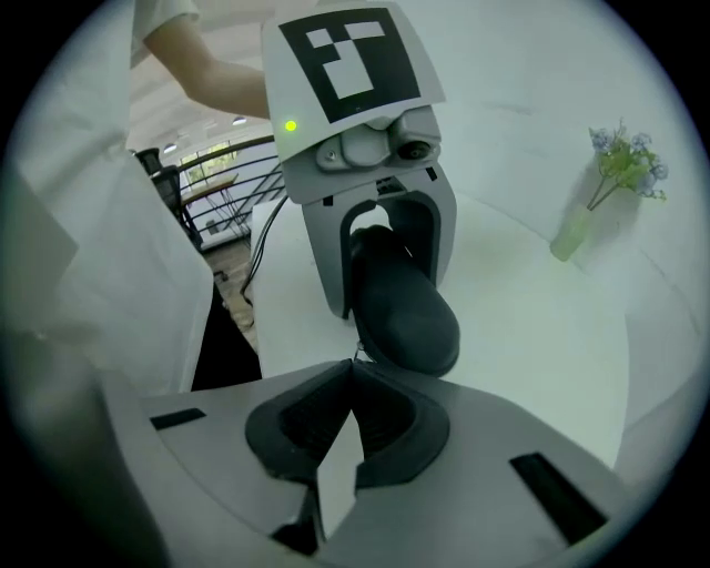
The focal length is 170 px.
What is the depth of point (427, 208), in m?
0.117
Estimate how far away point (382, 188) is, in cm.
10.8
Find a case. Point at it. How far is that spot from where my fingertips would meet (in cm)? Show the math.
Where the fingertips would meet: at (345, 359), depth ≈ 10.7 cm
Case: at (404, 312), depth ≈ 10.9 cm
Forward = object depth − fingertip depth = 10.9 − 10.7 = 0.2 cm
Right of the fingertips ≈ 4.0 cm
Down from the fingertips ≈ -3.2 cm
Total distance = √(forward² + right² + down²) = √(0.2² + 4.0² + (-3.2)²) = 5.1 cm
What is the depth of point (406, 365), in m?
0.096
